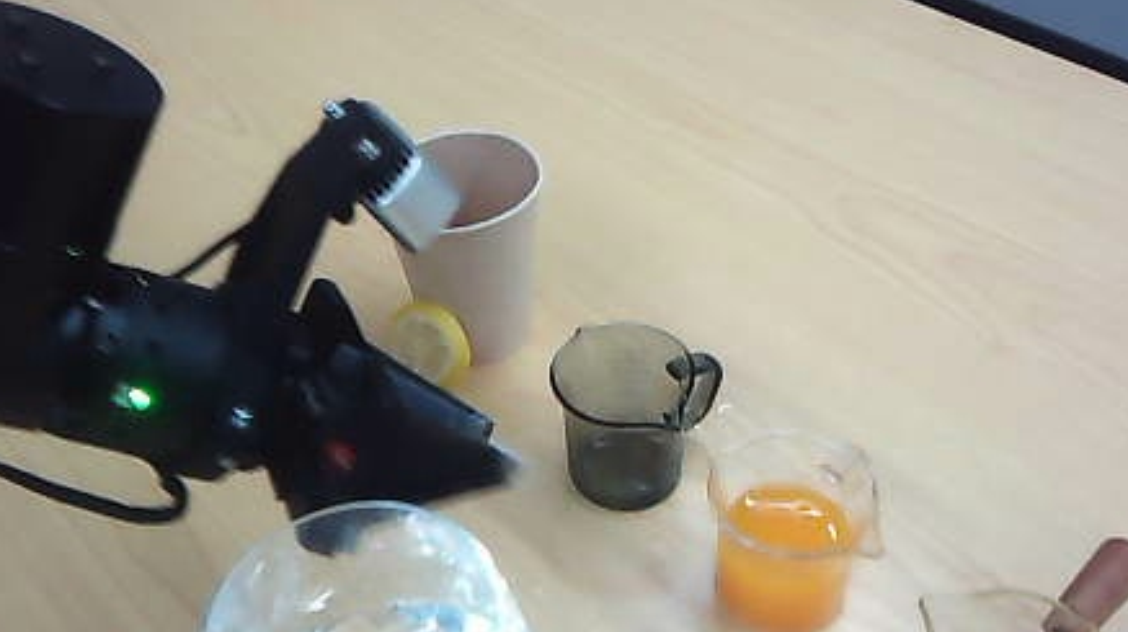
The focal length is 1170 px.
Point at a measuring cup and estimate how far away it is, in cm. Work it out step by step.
Location: (631, 388)
Edge pixels: (584, 493), (655, 329)
Size in pixels = √((655 - 584)² + (493 - 329)²) = 179 px
Physical size ≈ 7.6 cm
Depth = focal length × physical size / size in pixels = 1170 × 7.6 / 179 = 49.7 cm
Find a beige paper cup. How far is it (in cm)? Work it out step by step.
Location: (471, 272)
Edge pixels: (463, 325), (478, 129)
Size in pixels = √((478 - 463)² + (325 - 129)²) = 197 px
Physical size ≈ 9.0 cm
Depth = focal length × physical size / size in pixels = 1170 × 9.0 / 197 = 53.5 cm
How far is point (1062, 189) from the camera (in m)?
0.614
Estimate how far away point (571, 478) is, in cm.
51.6
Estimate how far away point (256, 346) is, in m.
0.344
